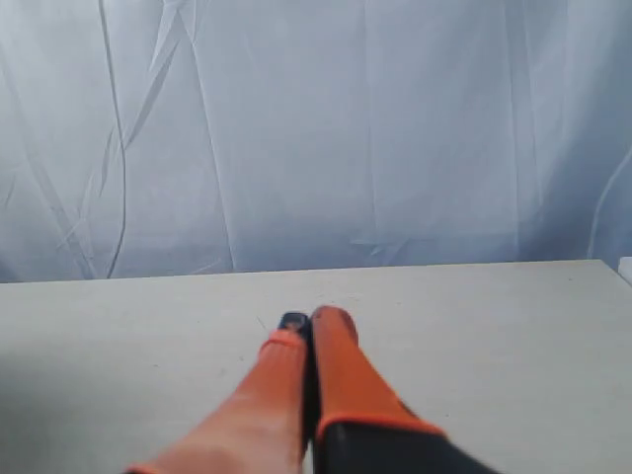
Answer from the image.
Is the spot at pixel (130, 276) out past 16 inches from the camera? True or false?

True

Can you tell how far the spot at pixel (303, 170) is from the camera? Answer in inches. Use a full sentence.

From the viewpoint of this photo, the spot at pixel (303, 170) is 29.8 inches away.

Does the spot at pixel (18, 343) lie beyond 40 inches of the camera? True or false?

False

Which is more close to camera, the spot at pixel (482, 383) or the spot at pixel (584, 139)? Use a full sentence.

Of the two, the spot at pixel (482, 383) and the spot at pixel (584, 139), the one nearest the camera is the spot at pixel (482, 383).

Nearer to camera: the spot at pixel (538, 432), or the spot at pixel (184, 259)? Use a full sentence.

Between the spot at pixel (538, 432) and the spot at pixel (184, 259), the lens is nearest to the spot at pixel (538, 432).

